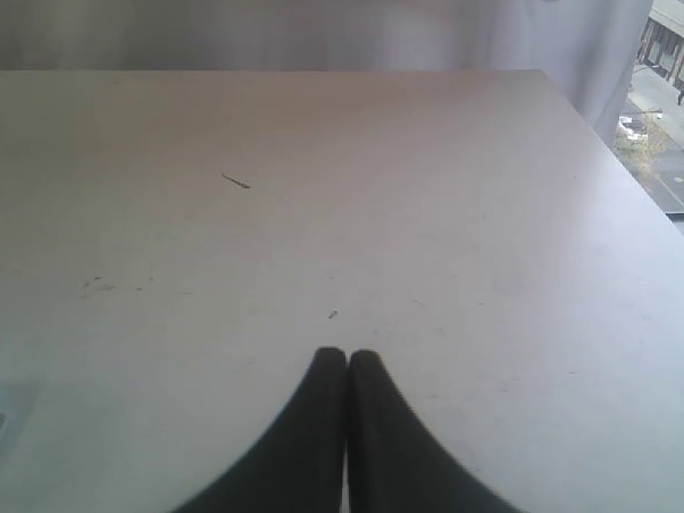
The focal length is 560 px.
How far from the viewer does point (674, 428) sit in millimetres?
268

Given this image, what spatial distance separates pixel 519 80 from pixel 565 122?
11.9 cm

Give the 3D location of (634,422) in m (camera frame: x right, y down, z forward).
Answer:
(0.140, 0.079, 0.272)

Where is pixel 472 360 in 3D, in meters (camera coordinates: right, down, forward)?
(0.070, 0.056, 0.305)

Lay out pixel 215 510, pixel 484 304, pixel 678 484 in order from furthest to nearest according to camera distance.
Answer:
pixel 484 304 → pixel 678 484 → pixel 215 510

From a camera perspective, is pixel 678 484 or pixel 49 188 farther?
pixel 49 188

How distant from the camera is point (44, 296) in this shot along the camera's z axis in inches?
14.08

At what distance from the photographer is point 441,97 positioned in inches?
23.80

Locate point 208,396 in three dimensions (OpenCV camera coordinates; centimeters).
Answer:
(-6.9, 7.2, 29.3)

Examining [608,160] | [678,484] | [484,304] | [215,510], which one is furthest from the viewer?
[608,160]

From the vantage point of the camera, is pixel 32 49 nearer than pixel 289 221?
No

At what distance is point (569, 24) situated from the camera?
670 mm

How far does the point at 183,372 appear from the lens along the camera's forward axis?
306mm

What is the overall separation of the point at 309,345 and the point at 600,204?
25.1cm

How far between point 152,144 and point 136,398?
303mm

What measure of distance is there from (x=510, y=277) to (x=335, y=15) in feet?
1.464

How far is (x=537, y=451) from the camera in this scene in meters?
0.261

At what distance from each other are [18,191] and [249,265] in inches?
9.06

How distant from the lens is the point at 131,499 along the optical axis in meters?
0.251

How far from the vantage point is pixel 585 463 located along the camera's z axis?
25.6cm

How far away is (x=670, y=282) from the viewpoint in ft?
1.145

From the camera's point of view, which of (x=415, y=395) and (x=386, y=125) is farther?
(x=386, y=125)

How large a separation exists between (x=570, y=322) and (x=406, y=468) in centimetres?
27.9
